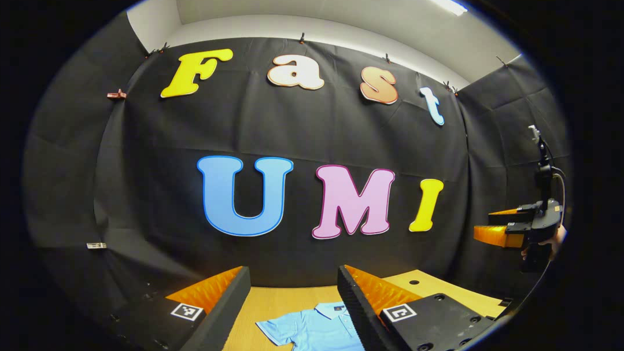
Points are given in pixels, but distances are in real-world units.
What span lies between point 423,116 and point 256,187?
0.932 m

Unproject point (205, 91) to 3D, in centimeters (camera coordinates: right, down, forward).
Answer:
(-42.5, -39.7, 59.7)

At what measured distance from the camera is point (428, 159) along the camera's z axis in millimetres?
824

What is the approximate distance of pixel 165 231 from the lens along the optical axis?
1.760ft

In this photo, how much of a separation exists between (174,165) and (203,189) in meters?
0.162

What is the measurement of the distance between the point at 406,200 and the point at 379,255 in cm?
31.7

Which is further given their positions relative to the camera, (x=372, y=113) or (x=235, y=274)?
(x=372, y=113)

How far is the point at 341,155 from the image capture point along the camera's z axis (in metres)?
0.719

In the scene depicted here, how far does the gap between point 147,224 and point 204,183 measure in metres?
0.352

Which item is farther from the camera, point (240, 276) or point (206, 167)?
point (206, 167)

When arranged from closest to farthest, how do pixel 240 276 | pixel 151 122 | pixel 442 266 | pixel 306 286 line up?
pixel 240 276 → pixel 151 122 → pixel 306 286 → pixel 442 266

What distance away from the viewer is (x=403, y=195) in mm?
783

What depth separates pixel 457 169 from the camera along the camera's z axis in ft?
2.852

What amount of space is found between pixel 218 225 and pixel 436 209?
3.411 ft

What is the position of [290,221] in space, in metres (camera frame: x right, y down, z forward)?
(-0.077, 0.187, 0.656)

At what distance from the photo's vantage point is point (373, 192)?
28.97 inches

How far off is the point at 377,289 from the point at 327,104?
754 millimetres

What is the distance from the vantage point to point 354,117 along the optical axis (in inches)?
29.51

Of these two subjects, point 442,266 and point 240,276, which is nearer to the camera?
point 240,276

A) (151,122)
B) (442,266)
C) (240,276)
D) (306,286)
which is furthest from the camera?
(442,266)

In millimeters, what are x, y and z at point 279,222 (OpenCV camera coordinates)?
(-115, 192, 642)

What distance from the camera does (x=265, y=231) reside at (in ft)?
2.063

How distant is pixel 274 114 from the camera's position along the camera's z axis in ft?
2.185
